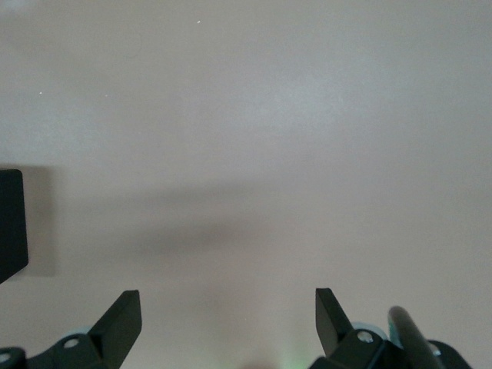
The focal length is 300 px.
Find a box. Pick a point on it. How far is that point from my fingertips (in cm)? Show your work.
Where the fingertips would meet: at (228, 294), depth ~ 16.4 cm
Box: at (11, 223), depth ~ 61.3 cm
Forward = object depth - fingertip depth = 61.3 - 16.4 = 44.9 cm
Right of the fingertips ~ -48.1 cm
Down from the fingertips ~ 1.9 cm
Straight-line distance = sqrt(forward**2 + right**2 + down**2) = sqrt(44.9**2 + (-48.1)**2 + 1.9**2) = 65.8 cm
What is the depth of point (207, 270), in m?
0.67
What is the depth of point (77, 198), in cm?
65.3
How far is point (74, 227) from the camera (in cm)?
66.4
